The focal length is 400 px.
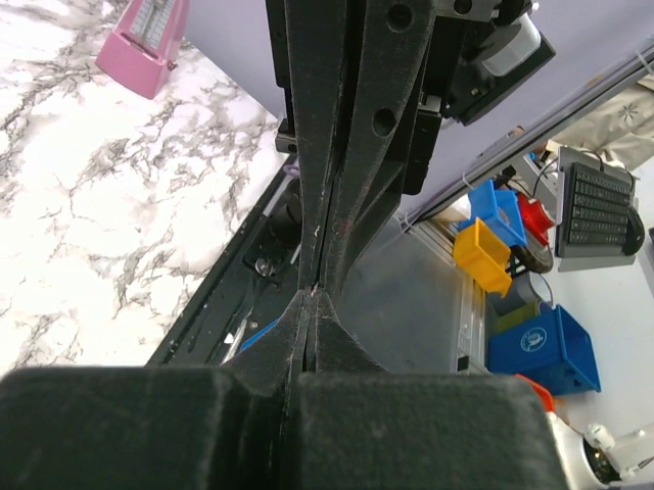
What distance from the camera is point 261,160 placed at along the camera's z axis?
0.747m

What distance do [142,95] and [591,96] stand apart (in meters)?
0.740

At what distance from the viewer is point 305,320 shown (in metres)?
0.113

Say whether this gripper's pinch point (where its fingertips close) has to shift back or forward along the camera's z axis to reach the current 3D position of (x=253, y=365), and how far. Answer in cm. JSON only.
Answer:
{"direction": "back", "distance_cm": 6.9}

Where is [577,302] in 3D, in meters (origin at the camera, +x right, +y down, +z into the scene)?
(1.630, 0.347, 2.604)

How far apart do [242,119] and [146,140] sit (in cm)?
21.2

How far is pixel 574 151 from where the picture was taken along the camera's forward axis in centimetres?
61.6

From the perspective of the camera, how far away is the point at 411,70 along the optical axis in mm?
132

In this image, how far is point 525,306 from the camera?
2.580 meters

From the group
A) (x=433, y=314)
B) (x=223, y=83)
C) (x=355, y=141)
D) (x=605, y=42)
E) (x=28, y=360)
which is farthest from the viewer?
(x=433, y=314)

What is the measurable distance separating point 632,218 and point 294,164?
2.241 feet

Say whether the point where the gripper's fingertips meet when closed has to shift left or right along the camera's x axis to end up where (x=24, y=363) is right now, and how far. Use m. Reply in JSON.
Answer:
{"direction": "left", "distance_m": 0.299}

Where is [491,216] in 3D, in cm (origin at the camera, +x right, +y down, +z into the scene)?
(42.0, -8.6, 104.0)

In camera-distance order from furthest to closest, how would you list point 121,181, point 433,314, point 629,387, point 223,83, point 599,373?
point 599,373 → point 629,387 → point 433,314 → point 223,83 → point 121,181

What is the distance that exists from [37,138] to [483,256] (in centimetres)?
90.1

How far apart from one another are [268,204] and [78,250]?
1.024 ft

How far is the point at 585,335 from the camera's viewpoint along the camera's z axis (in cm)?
226.7

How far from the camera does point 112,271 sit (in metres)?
0.489

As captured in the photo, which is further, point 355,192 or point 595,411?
point 595,411

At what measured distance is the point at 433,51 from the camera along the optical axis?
0.153 meters

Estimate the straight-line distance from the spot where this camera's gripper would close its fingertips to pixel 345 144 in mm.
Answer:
60

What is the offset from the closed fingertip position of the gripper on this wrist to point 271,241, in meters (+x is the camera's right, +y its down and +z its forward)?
(-0.090, -0.033, 0.515)

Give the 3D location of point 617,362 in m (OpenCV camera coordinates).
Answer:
(1.566, 0.615, 2.151)

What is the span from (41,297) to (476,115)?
0.551m

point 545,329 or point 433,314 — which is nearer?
point 433,314

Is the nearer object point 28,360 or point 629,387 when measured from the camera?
point 28,360

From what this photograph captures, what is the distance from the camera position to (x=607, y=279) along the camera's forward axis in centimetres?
256.1
